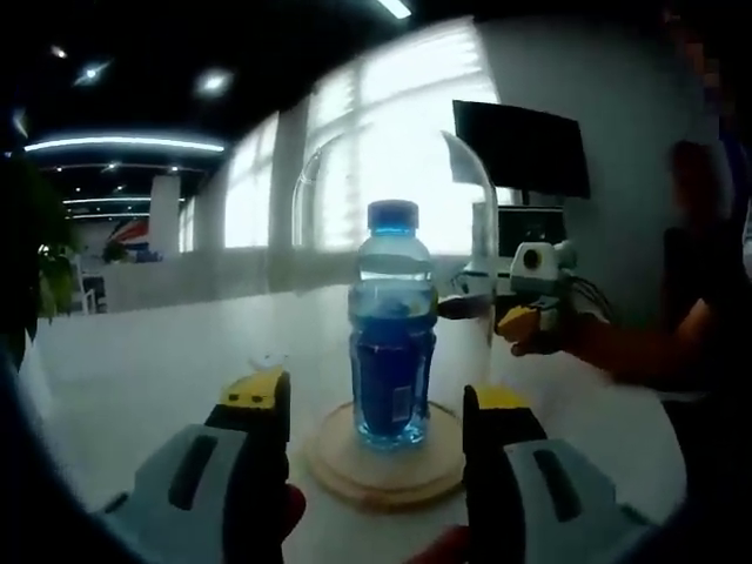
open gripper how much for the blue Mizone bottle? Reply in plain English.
Looks like 2.3 inches.
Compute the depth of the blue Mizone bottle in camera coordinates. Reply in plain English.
Depth: 6.5 inches.
